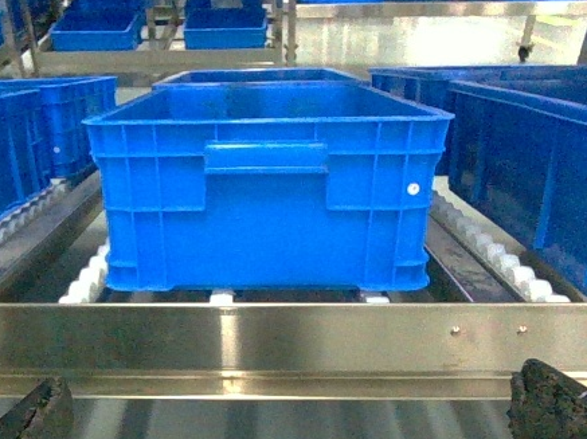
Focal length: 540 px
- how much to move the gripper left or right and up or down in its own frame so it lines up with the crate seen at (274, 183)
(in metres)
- right: 0.022 meters, down: 0.088 meters
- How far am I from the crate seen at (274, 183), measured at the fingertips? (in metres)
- 0.377 meters
